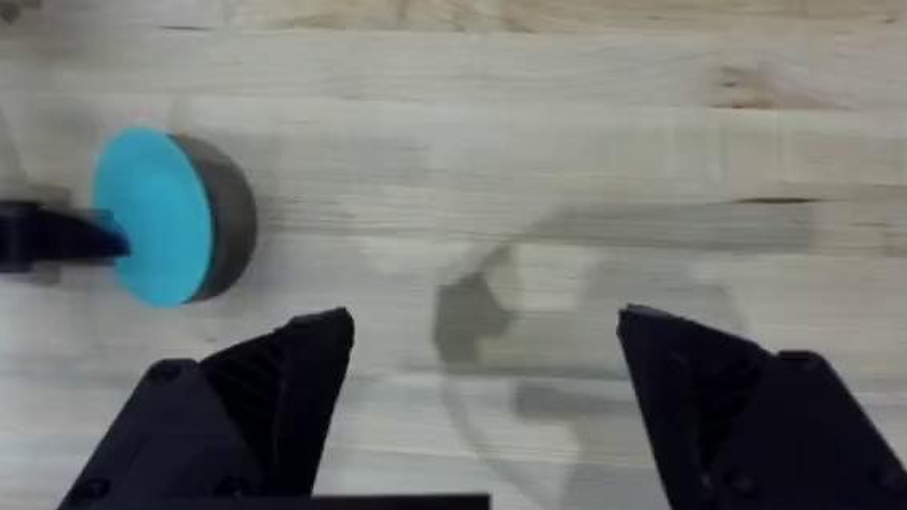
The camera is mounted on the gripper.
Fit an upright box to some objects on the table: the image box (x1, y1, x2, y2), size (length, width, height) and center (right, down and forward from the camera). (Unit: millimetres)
1. blue round lid: [93, 127, 214, 307]; [114, 81, 23]; [-197, -24, 403] mm

